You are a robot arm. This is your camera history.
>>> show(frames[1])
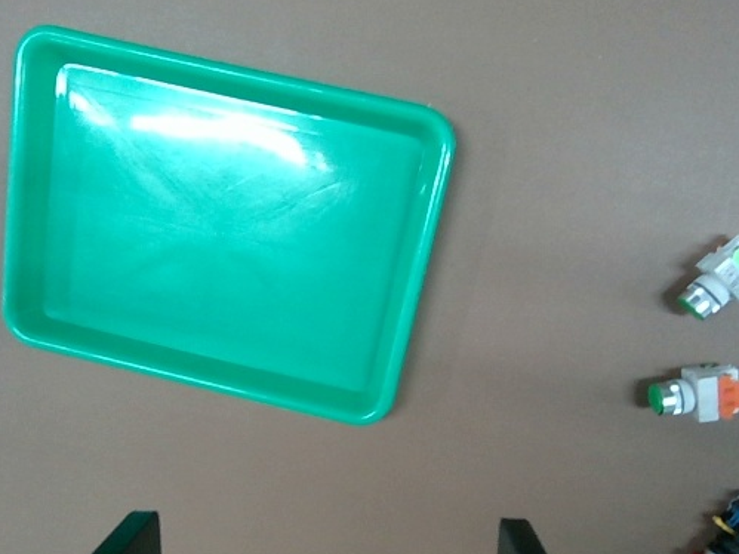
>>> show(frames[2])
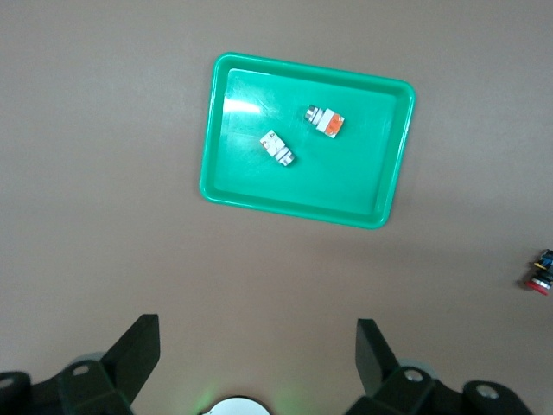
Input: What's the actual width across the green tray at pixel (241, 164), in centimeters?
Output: 33.6
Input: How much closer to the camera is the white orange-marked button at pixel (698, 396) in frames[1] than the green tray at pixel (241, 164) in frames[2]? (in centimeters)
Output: 16.2
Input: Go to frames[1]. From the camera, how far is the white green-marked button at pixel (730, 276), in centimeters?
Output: 41.9
